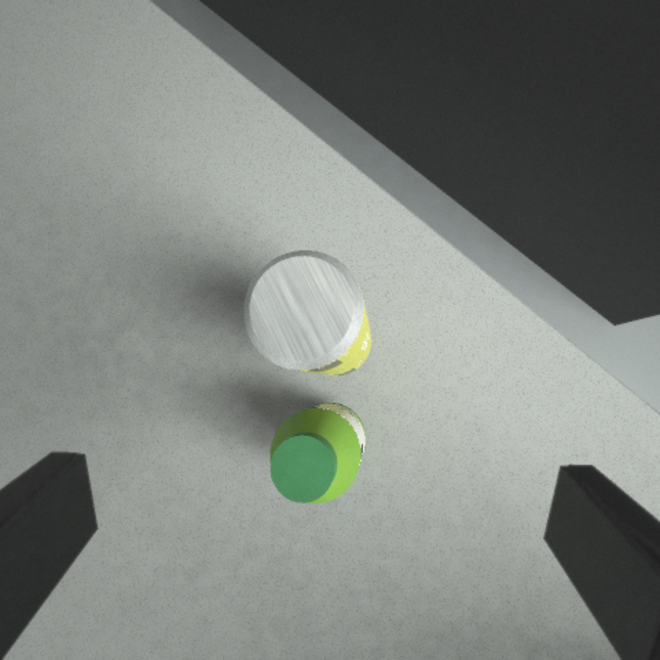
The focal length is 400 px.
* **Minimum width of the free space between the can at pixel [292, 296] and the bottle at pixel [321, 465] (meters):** 0.02
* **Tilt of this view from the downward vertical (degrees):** 11
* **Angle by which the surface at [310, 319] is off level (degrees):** 0
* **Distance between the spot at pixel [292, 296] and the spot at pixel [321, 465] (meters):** 0.08
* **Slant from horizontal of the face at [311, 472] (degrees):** 0
